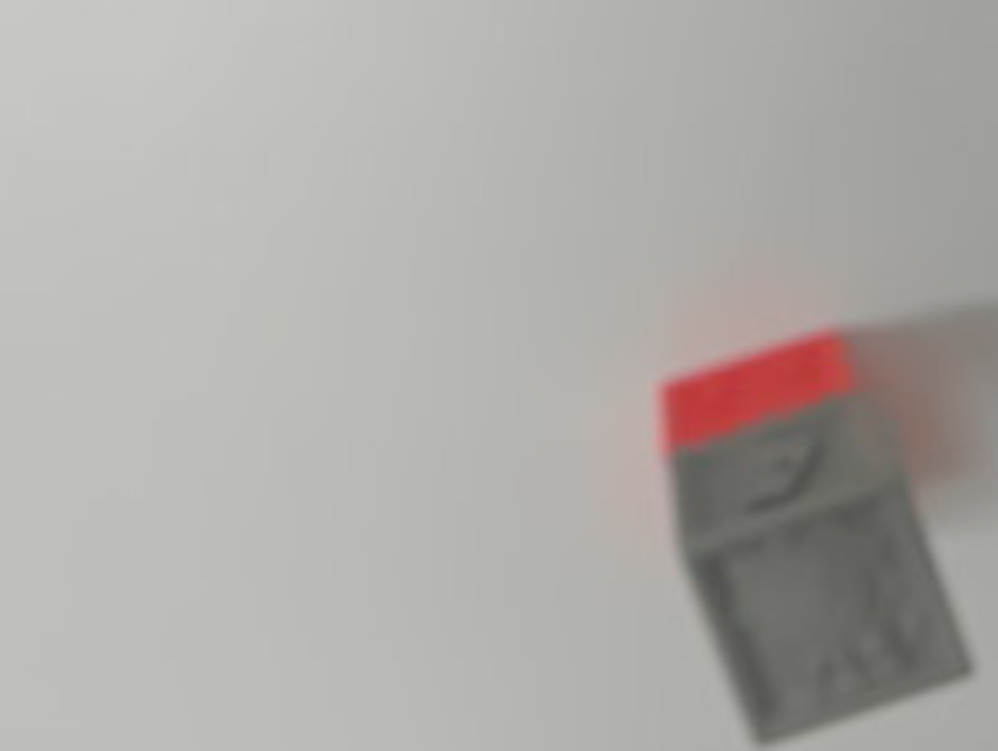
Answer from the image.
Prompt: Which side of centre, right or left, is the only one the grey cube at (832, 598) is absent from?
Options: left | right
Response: left

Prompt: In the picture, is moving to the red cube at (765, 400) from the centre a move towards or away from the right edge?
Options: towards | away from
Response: towards

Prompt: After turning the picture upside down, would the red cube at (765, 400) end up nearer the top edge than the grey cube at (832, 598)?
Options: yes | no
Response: no

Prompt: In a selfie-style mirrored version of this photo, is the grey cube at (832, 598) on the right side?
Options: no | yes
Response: no

